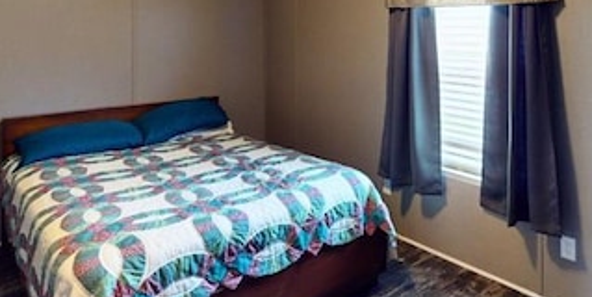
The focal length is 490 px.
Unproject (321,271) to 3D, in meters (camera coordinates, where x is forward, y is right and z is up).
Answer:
(2.57, 0.15, -0.62)

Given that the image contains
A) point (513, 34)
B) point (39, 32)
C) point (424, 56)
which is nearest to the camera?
point (513, 34)

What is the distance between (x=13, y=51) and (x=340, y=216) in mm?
2527

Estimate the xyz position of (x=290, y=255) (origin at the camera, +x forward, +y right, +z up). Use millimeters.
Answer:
(2402, -6, -498)

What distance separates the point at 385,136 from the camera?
333 centimetres

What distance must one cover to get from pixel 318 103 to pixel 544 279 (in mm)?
2200

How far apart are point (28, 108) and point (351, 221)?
8.04 feet

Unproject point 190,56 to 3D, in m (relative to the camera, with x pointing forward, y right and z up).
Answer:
(4.27, -0.85, 0.78)

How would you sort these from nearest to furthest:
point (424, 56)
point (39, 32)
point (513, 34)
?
point (513, 34)
point (424, 56)
point (39, 32)

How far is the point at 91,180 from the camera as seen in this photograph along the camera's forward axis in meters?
2.93

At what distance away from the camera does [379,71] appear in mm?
3441

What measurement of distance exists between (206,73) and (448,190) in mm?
2350

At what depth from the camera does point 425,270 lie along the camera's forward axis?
3039 mm

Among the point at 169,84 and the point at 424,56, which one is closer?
the point at 424,56

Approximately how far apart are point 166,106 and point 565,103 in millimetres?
2930

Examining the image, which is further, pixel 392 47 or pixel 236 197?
pixel 392 47

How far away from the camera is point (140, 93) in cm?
408

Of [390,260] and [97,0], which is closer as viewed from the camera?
[390,260]

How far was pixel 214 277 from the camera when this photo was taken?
2179mm

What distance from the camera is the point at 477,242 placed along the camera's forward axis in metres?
2.92

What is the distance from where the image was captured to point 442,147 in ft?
10.1

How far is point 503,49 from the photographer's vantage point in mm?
2495

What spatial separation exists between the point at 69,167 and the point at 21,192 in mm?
323
